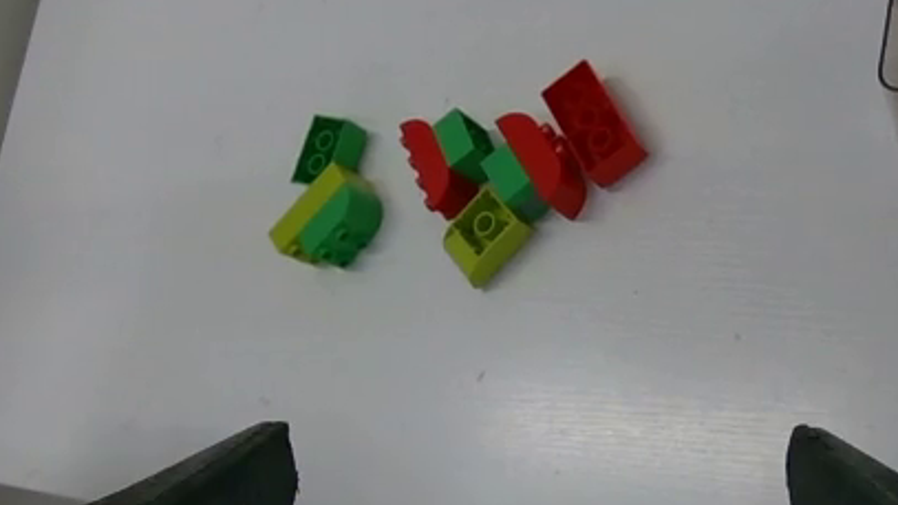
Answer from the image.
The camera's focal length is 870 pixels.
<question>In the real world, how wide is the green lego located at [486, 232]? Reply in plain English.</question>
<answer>It's about 1.6 inches across.</answer>
